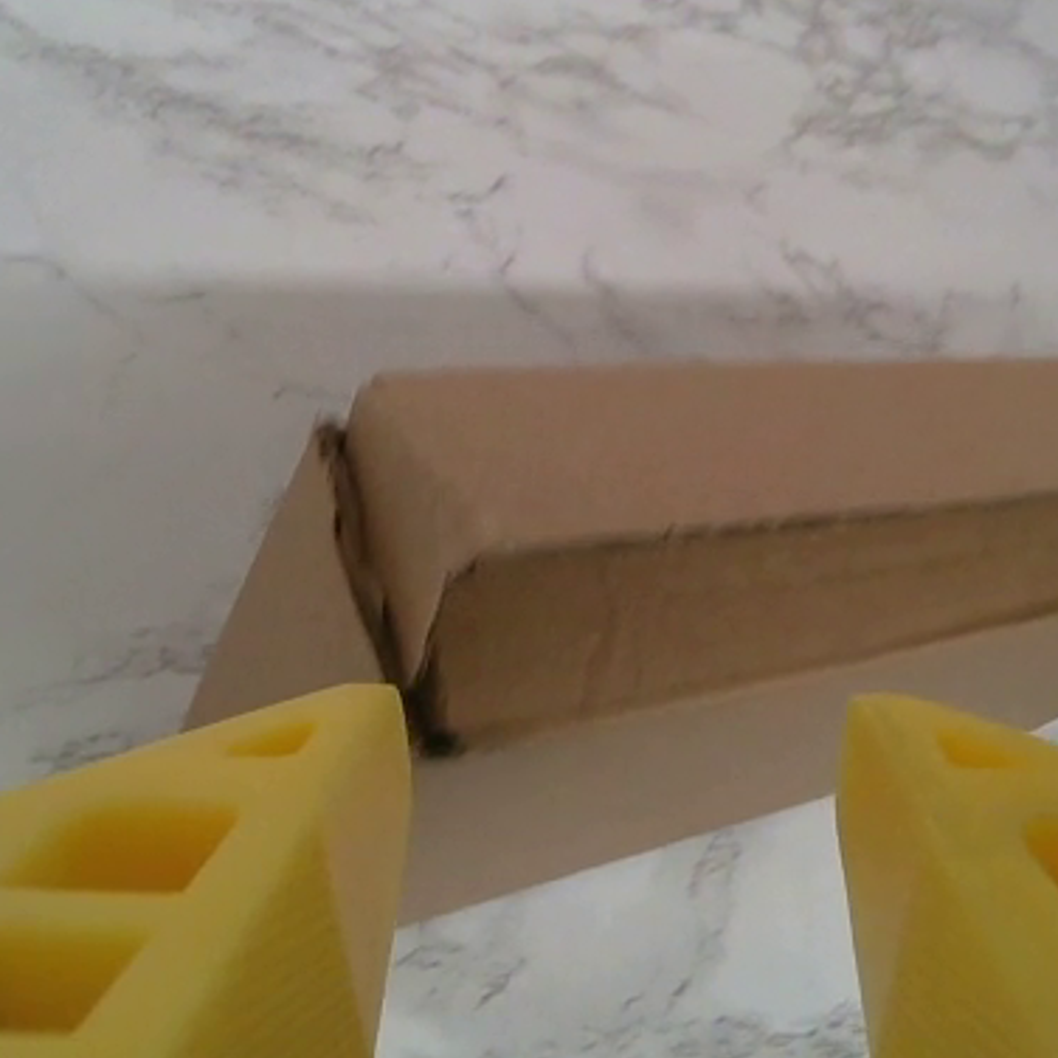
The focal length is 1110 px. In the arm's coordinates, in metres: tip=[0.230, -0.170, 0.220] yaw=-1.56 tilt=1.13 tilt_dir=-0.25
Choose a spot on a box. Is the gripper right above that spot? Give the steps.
Box: at (626, 578)
Spot straight below the gripper: (190, 940)
Offset right in the picture ≈ 0.022 m
Offset up in the picture ≈ 0.035 m
Picture right, in the arm's axes = (cos(yaw), sin(yaw)) = (cos(-1.56), sin(-1.56)) = (0.011, -1.000)
Picture up, in the arm's axes = (-sin(yaw), cos(yaw)) = (1.000, 0.011)
Move = offset right · picture right + offset up · picture up = 0.022 · (0.011, -1.000) + 0.035 · (1.000, 0.011) = (0.035, -0.022) m
New position = tip + move = (0.230, -0.170) + (0.035, -0.022) = (0.265, -0.192) m
Length of the move = √(0.035² + (-0.022)²) = 0.041 m
Lined up (within 0.02 m)? 0.041 ≥ 0.02, so no
